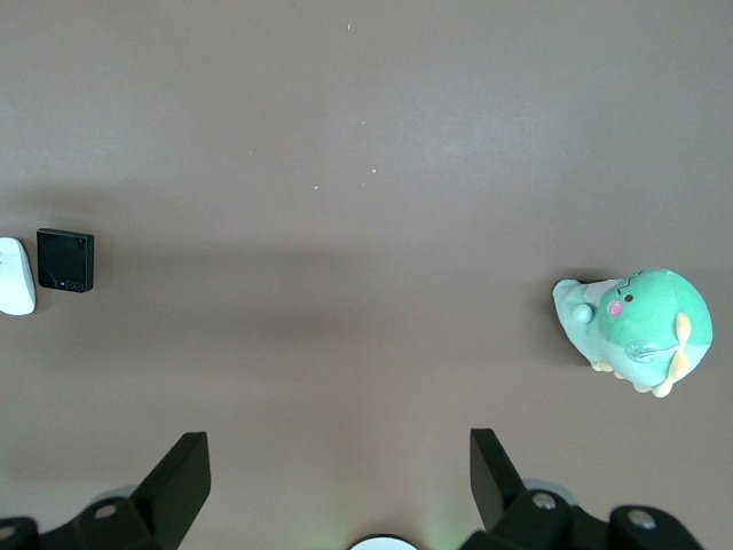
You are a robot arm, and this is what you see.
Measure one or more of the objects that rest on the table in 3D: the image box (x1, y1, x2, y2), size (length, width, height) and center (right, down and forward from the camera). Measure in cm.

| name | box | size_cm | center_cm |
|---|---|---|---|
| green plush toy | [553, 269, 712, 398] | [11.9, 10.9, 17.7] | [30.2, 5.1, 52.0] |

